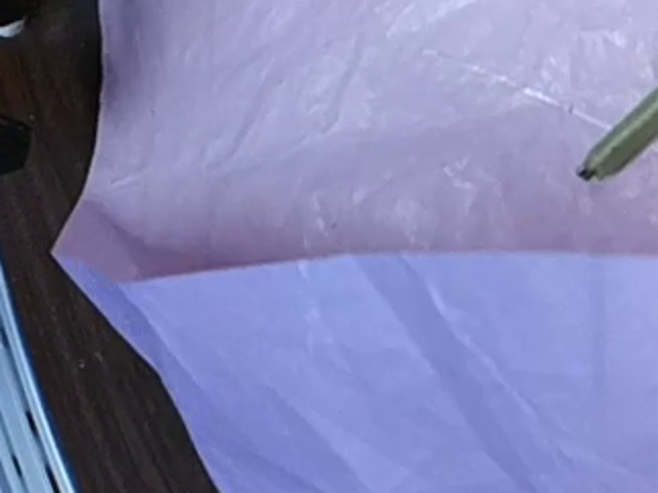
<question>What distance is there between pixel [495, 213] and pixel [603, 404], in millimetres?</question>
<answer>39 millimetres</answer>
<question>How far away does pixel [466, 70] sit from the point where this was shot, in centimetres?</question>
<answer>12.2 centimetres</answer>
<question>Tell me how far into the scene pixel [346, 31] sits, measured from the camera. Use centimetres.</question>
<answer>14.1 centimetres</answer>
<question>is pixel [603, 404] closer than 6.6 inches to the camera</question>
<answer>yes</answer>
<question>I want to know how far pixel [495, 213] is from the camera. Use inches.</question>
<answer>4.7 inches</answer>
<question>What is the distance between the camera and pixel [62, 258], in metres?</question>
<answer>0.212 metres</answer>
